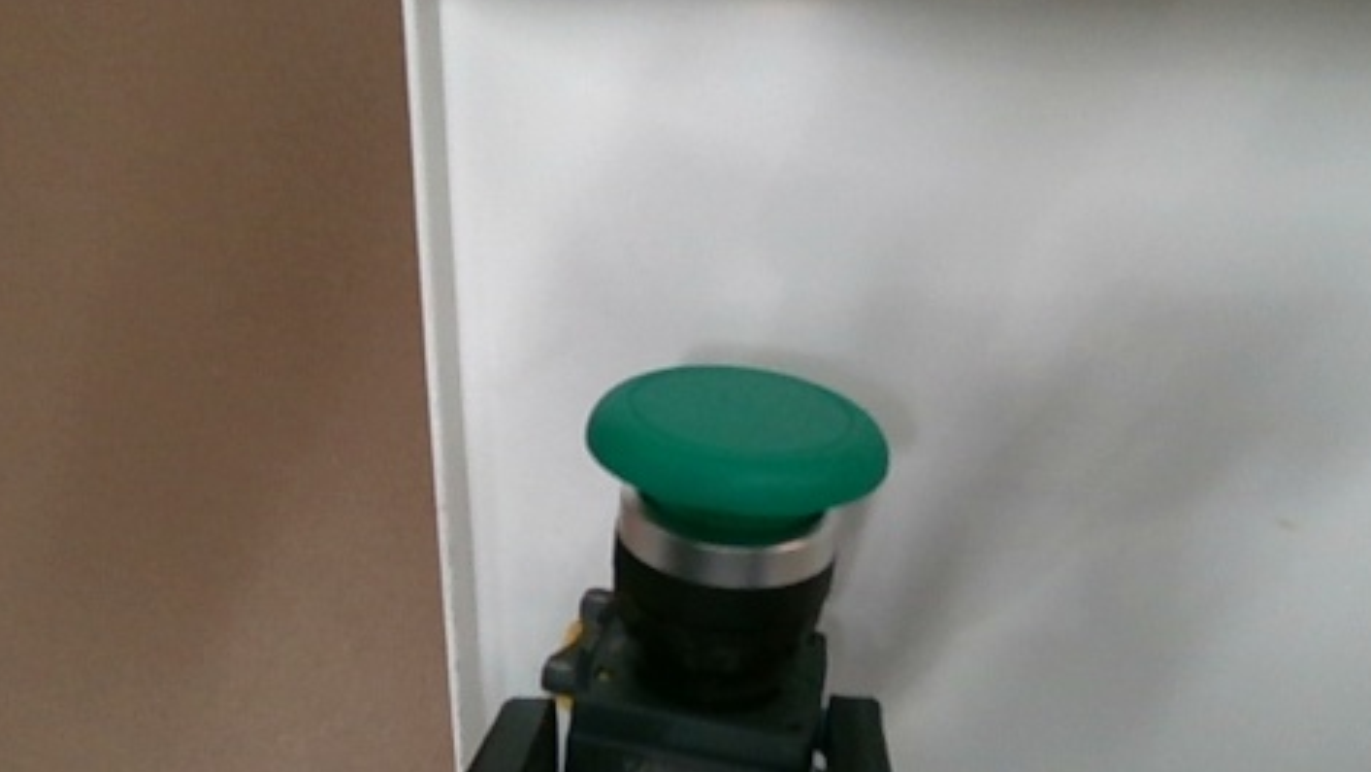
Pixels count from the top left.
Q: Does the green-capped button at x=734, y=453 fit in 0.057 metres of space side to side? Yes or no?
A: yes
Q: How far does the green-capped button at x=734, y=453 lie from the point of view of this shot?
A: around 0.137 metres
